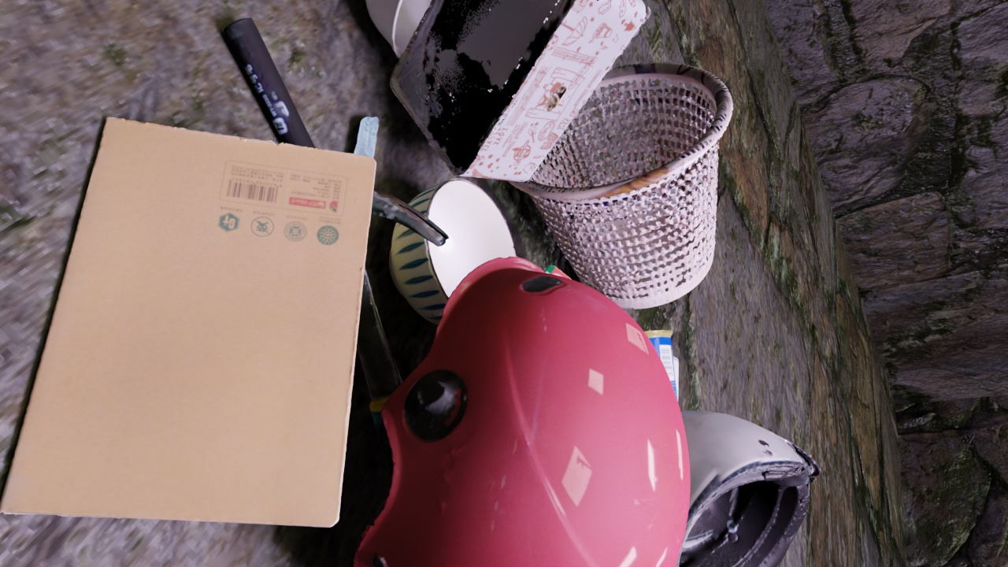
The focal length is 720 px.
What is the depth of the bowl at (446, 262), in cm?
56.8
